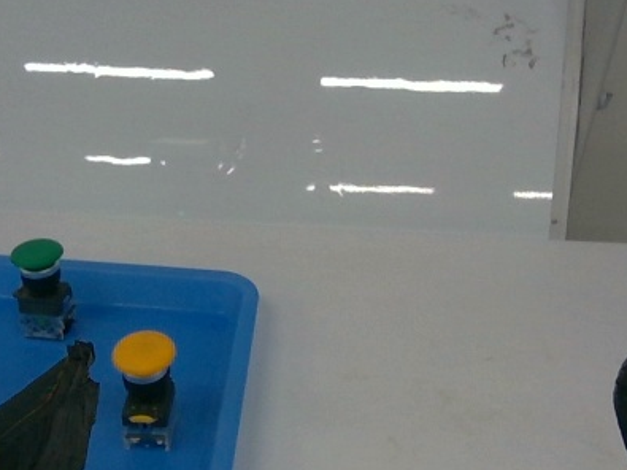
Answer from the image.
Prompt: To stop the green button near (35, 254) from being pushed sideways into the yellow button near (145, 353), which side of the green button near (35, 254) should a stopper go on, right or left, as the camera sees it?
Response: right

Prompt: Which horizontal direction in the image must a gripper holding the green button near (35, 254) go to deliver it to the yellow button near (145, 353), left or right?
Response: right

